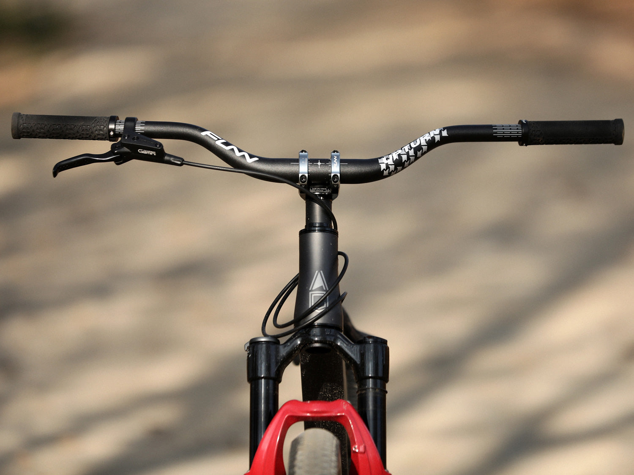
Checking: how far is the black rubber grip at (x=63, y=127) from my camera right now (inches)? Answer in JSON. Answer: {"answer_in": 48.7}
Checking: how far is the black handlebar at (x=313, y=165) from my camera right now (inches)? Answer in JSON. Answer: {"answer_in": 46.4}
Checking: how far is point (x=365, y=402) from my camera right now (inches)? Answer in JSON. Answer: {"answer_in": 43.0}
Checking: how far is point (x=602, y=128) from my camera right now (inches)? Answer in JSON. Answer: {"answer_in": 49.0}
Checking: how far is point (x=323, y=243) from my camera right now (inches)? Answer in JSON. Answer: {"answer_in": 45.5}
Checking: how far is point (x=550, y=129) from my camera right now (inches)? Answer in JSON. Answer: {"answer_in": 48.6}
